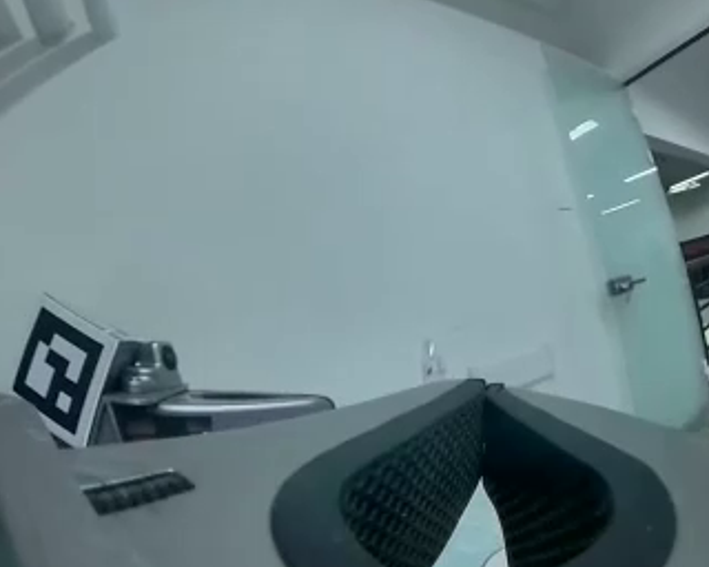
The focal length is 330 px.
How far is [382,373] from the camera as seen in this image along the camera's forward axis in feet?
3.29

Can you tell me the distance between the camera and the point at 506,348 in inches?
42.79

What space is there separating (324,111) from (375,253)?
1.650ft

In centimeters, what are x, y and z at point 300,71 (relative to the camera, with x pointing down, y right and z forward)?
(-70.1, -23.2, 105.7)

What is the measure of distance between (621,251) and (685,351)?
0.74 metres

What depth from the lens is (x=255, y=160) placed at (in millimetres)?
997

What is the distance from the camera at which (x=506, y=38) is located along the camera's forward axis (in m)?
1.32

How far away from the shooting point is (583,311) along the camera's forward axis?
1.18 metres

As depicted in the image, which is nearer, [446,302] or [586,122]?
[446,302]

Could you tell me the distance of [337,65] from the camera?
1.09 meters

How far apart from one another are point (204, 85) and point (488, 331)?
3.998 feet

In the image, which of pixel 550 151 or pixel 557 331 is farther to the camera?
pixel 550 151

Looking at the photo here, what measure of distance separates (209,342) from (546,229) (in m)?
1.23

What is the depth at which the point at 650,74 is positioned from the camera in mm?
1267

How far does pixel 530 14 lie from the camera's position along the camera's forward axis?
1.64 metres

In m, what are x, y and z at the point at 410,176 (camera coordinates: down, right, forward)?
(-0.363, 0.179, 1.101)

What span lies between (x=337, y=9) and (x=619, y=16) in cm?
196.7

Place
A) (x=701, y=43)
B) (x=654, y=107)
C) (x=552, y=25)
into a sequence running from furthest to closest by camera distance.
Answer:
(x=552, y=25) > (x=654, y=107) > (x=701, y=43)

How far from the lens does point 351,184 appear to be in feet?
3.45

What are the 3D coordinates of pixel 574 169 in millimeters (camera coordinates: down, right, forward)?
(-525, 1020, 1275)

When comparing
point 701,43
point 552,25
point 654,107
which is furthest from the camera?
point 552,25

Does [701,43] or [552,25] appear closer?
[701,43]

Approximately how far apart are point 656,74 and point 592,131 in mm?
875
